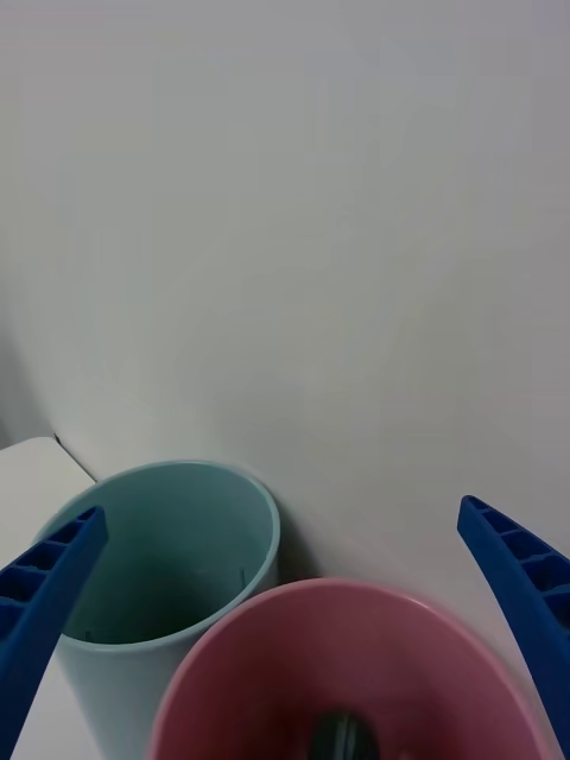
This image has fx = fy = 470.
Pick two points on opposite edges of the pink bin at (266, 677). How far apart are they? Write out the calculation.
True size ≈ 15.6 cm
Edges: (178, 669), (504, 669)
Size in pixels = 504 - 178 = 326 px
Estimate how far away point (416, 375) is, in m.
0.22
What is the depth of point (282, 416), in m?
0.31
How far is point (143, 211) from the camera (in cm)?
34.7
